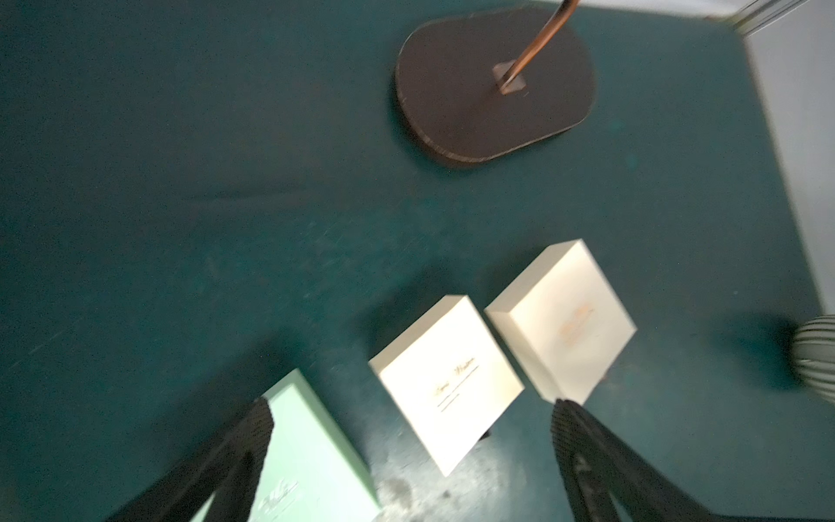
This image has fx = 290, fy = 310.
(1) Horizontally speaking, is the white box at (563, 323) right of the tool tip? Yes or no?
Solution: Yes
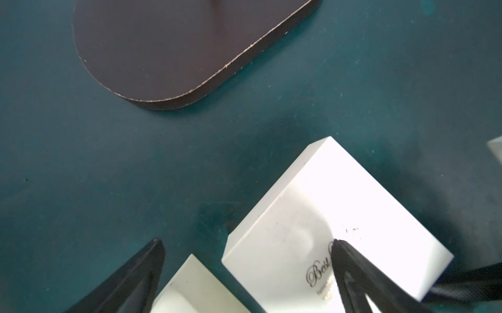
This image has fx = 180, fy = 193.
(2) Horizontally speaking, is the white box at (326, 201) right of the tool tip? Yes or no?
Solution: Yes
